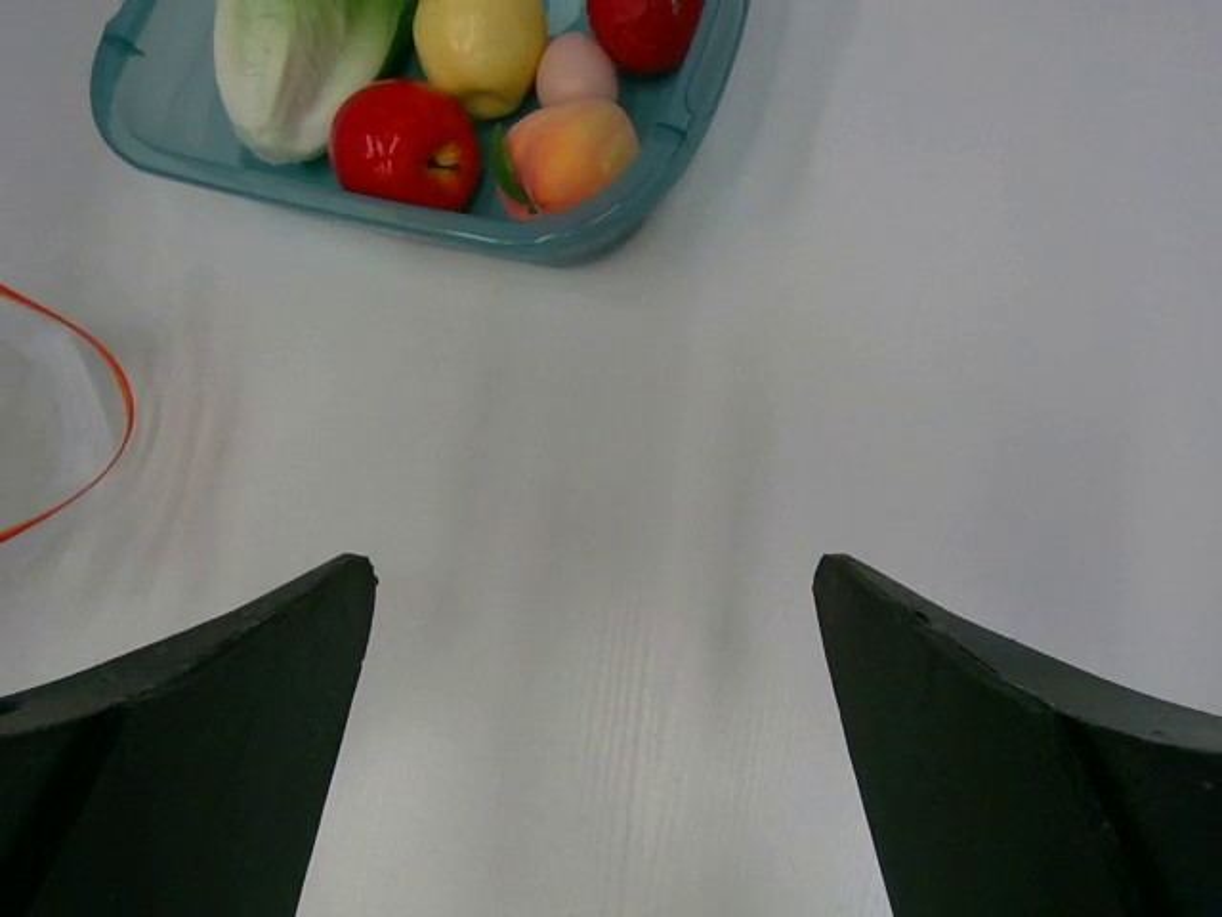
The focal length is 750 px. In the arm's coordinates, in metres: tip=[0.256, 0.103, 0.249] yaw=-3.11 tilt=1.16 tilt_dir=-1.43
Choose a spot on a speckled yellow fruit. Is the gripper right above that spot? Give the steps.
Speckled yellow fruit: pixel (478, 46)
Going straight down, the gripper lands at: (702, 630)
Error right in the image ~ -0.106 m
Error up in the image ~ 0.306 m
Image right, in the arm's axes = (cos(yaw), sin(yaw)) = (cos(-3.11), sin(-3.11)) = (-1.000, -0.032)
Image up, in the arm's axes = (-sin(yaw), cos(yaw)) = (0.032, -1.000)
Move = error right * image right + error up * image up = -0.106 * (-1.000, -0.032) + 0.306 * (0.032, -1.000) = (0.116, -0.303) m
Goal = tip + move = (0.256, 0.103) + (0.116, -0.303) = (0.372, -0.200) m
Distance to move = sqrt(0.116**2 + (-0.303)**2) = 0.324 m
Lined up (within 0.02 m)? 0.324 >= 0.02, so no
